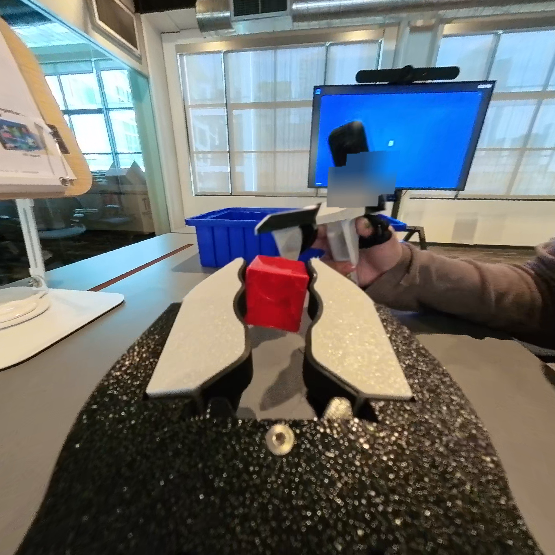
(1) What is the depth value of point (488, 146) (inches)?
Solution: 136.0 inches.
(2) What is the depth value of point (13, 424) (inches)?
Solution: 6.6 inches.
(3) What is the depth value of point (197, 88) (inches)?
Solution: 146.7 inches.
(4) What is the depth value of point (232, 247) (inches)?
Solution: 18.7 inches.
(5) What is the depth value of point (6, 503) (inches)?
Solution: 5.0 inches.
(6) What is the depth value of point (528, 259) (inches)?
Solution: 130.5 inches.
